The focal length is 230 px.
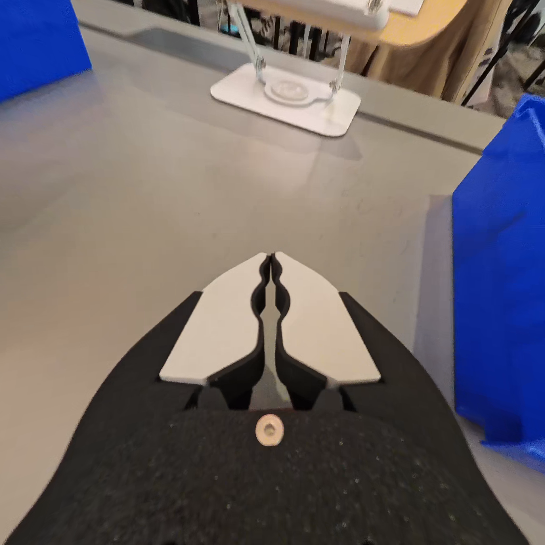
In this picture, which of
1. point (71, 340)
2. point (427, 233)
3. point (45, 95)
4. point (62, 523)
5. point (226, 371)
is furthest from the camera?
point (45, 95)

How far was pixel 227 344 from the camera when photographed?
73 mm

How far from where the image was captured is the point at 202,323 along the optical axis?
0.262 ft

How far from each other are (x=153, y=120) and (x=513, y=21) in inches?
187.25

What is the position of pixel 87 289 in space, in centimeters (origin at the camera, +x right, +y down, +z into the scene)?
(-14.4, 1.4, 17.8)

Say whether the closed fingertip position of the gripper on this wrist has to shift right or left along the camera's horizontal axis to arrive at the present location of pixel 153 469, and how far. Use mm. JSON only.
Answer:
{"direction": "left", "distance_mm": 22}

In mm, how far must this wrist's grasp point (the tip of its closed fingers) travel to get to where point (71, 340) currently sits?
150

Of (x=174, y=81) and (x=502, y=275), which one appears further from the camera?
(x=174, y=81)

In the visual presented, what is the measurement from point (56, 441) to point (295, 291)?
0.532ft

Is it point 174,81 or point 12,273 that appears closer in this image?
point 12,273

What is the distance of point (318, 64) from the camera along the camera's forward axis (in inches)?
18.87

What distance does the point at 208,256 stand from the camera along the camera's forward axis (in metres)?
0.206

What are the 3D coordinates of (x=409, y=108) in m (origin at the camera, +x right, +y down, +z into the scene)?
(0.250, -0.300, 0.417)

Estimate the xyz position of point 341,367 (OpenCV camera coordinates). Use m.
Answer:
(0.020, 0.028, 0.066)

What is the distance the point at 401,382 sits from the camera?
0.062 meters

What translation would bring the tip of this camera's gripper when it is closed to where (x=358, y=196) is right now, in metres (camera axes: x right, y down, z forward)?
(0.104, -0.081, 0.130)

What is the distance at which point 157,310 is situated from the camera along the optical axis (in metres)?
0.175

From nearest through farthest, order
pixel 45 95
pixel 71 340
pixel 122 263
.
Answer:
pixel 71 340, pixel 122 263, pixel 45 95

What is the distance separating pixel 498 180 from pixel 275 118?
0.939 ft

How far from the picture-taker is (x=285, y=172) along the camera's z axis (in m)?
0.281

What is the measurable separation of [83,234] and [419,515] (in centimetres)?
26.5

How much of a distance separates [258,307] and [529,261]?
0.171 m

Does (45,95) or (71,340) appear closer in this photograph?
(71,340)

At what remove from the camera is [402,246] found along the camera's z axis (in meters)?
0.238

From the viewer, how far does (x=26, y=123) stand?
0.276 m

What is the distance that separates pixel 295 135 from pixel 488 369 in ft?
1.092

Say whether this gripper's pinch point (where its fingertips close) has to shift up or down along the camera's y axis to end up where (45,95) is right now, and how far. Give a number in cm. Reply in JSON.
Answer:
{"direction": "up", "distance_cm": 23.0}
